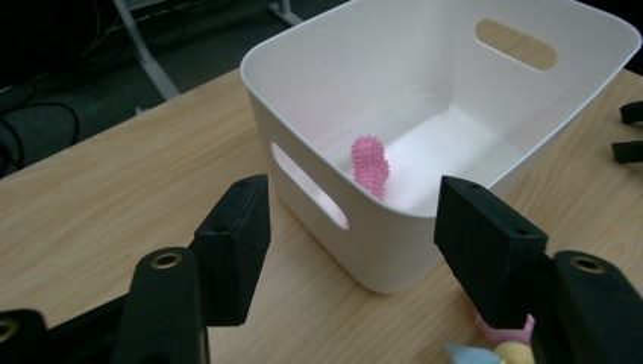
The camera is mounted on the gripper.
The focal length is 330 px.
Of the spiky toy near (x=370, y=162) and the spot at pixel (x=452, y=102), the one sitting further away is the spot at pixel (x=452, y=102).
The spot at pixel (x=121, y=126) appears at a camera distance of 39.6 cm.
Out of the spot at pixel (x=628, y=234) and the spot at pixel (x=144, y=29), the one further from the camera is the spot at pixel (x=144, y=29).
